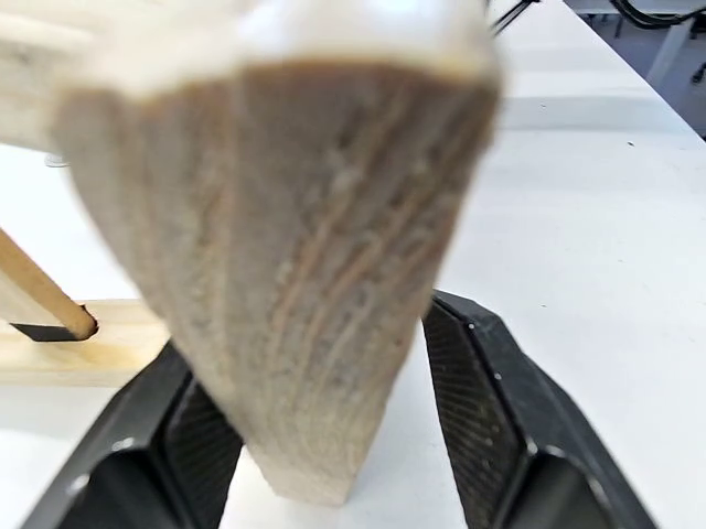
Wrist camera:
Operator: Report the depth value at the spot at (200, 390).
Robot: 5.9 cm or so.
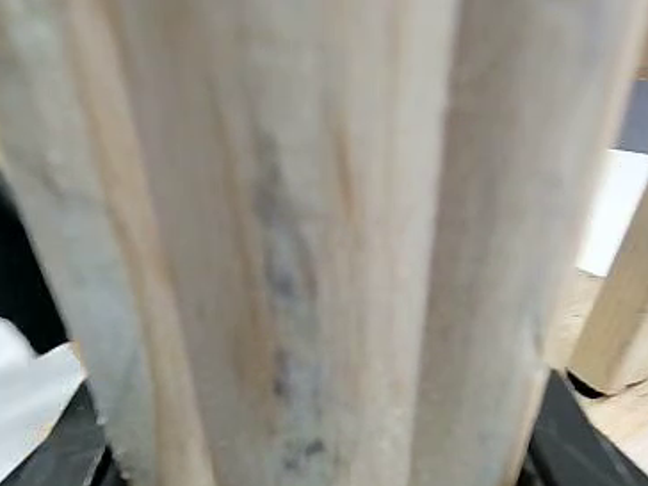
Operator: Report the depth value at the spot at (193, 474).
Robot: 5.6 cm or so.
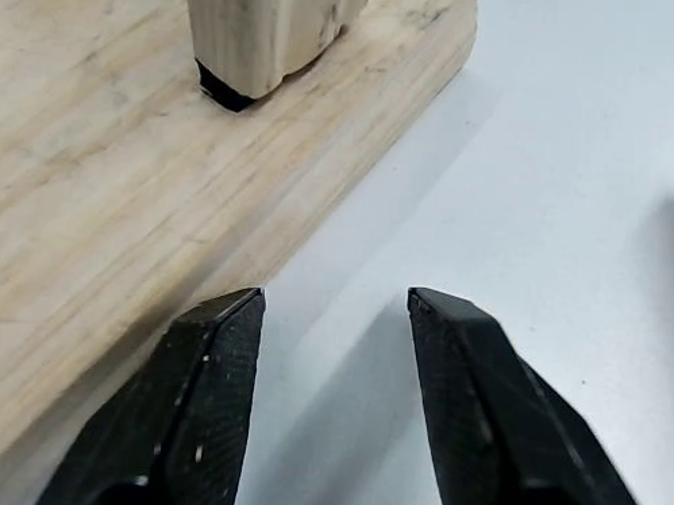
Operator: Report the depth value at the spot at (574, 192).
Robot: 12.0 cm or so.
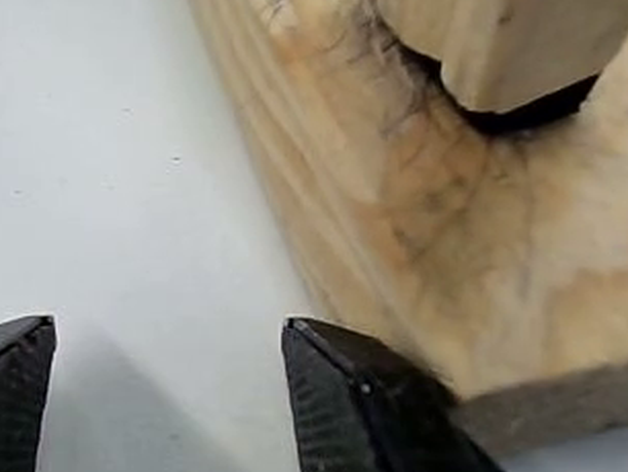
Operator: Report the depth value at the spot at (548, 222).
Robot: 8.4 cm or so.
